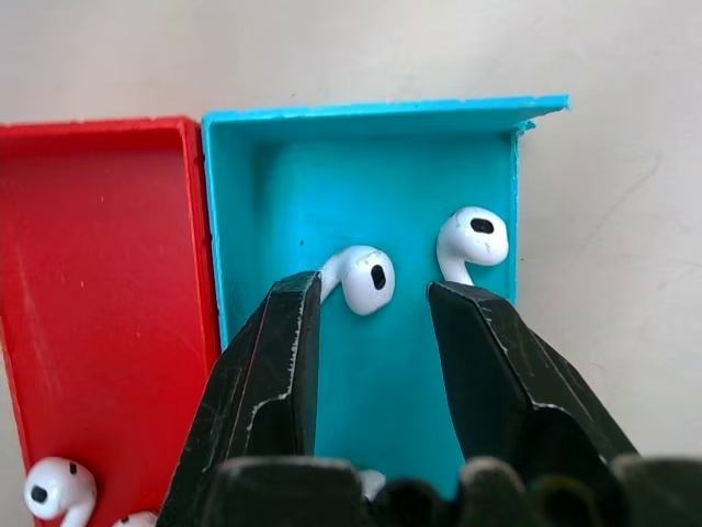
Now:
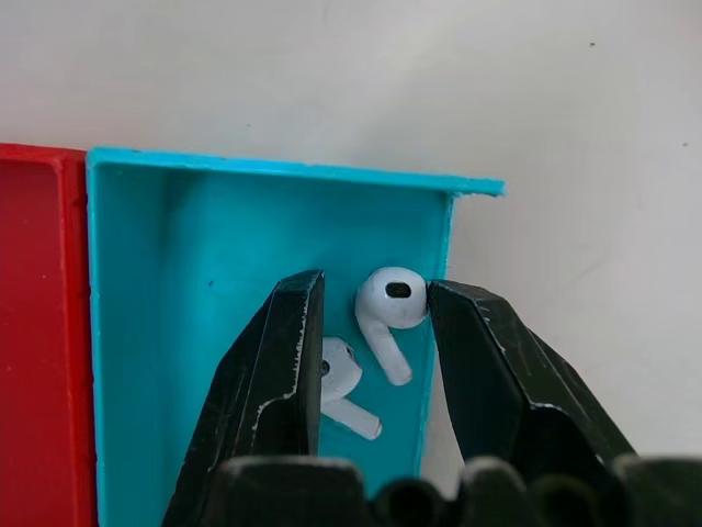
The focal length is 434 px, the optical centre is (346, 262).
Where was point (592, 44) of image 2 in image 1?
out of view
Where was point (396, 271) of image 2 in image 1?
[475, 210]
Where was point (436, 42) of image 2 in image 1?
out of view
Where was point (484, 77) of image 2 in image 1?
[534, 18]
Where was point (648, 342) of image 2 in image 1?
out of view
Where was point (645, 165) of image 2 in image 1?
out of view
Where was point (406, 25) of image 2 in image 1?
out of view
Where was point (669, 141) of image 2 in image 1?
out of view
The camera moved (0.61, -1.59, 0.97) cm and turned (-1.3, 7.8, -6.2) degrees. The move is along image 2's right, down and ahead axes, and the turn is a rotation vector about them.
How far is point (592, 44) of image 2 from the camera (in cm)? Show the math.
In image 1: out of view, so can't triangulate
Depth by eye ≈ 11.1 cm
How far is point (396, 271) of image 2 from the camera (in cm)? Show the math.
In image 1: (475, 210)
Lens distortion: small
Without the rotation = (475, 210) rotated by (1.3, -7.8, 6.2) degrees = (418, 212)
Disparity in y = 212 - 271 = -59 px
Pixels from centre = 212 - 262 = -50 px
Depth = (focal length · move down - pixels from centre · move ahead) / disparity = (434 · (-1.59) - (-50) · 0.97) / (-59) = (-690.06 - (-48.5)) / (-59) = -641.56 / (-59) = 10.9 cm
